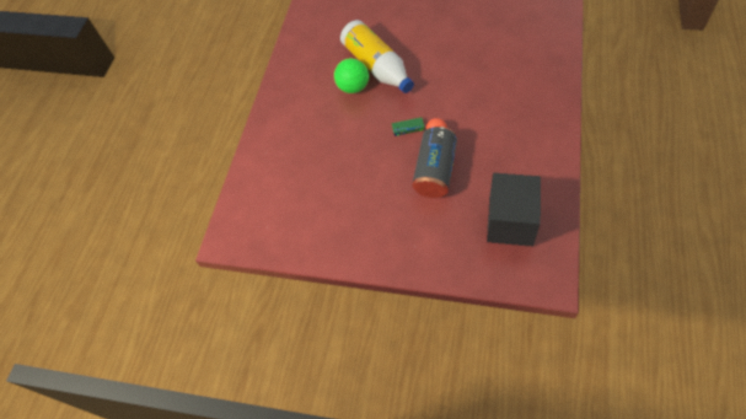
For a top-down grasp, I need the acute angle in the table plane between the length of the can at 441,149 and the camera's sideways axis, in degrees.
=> 78
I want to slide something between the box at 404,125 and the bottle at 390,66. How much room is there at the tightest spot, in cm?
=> 6.1
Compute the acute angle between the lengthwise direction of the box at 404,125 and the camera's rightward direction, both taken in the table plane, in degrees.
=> 11
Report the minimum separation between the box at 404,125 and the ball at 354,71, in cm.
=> 10.2
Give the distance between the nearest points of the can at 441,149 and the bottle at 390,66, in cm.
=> 11.8
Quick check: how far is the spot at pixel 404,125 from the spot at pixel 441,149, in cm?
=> 12.8
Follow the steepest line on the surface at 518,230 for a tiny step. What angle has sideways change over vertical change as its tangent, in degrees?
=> 0
